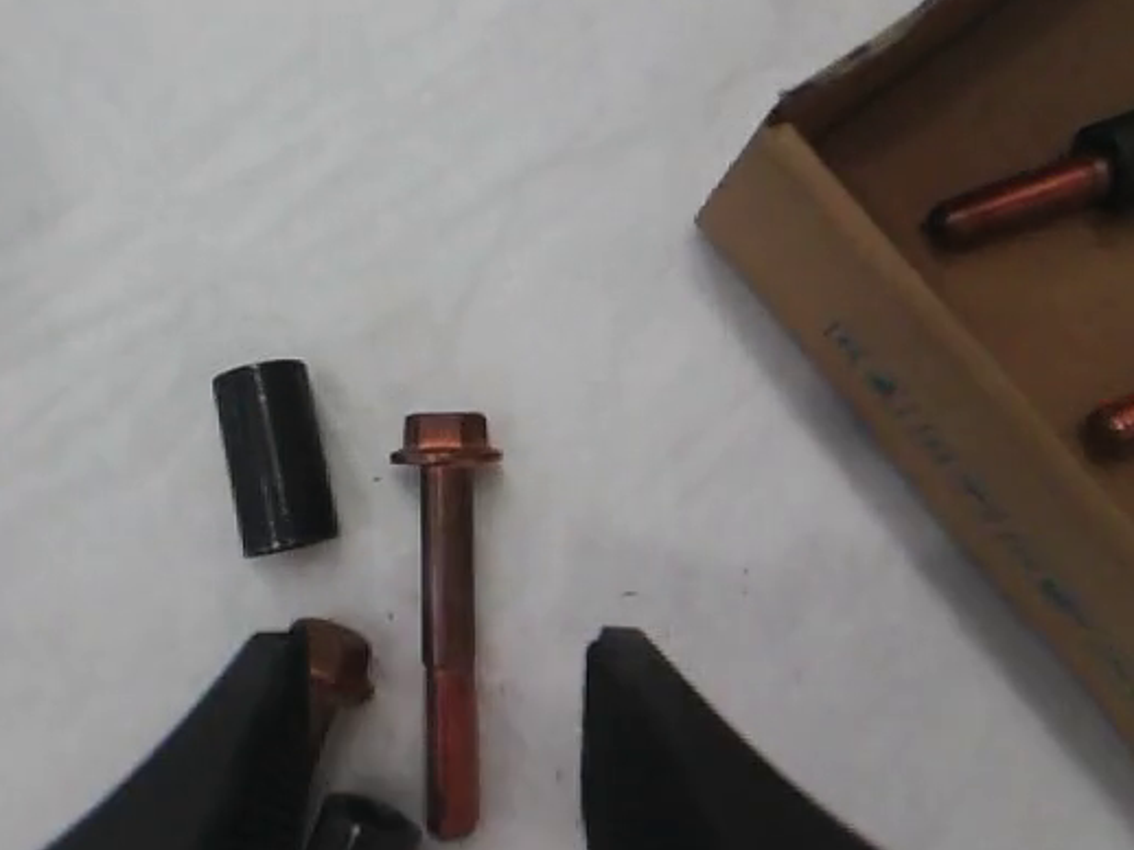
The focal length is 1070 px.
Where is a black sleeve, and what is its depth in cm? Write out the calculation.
Location: (272, 456)
Opposite edges: (258, 365), (293, 548)
Size in pixels = √((293 − 258)² + (548 − 365)²) = 186 px
Physical size ≈ 3.4 cm
Depth = focal length × physical size ÷ size in pixels = 1070 × 3.4 ÷ 186 = 19.6 cm
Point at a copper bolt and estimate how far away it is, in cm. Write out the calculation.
Location: (443, 610)
Opposite edges: (446, 412), (446, 840)
Size in pixels = 840 − 412 = 428 px
Physical size ≈ 7.6 cm
Depth = focal length × physical size ÷ size in pixels = 1070 × 7.6 ÷ 428 = 19.0 cm
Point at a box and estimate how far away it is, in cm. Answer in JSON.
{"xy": [894, 380], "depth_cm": 17.1}
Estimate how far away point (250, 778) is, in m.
0.082
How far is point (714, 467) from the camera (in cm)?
20.4
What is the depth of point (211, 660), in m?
0.201
